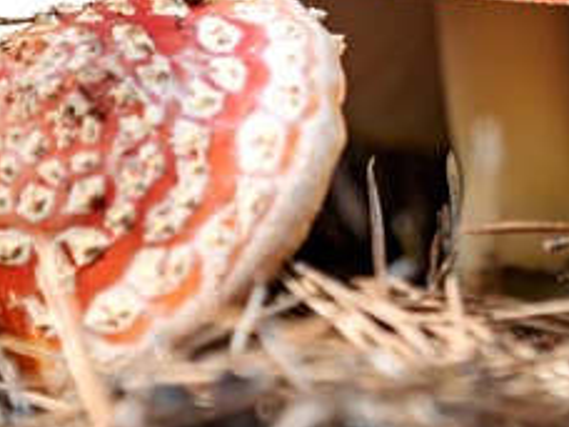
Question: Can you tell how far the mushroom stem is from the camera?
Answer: 0.380 m

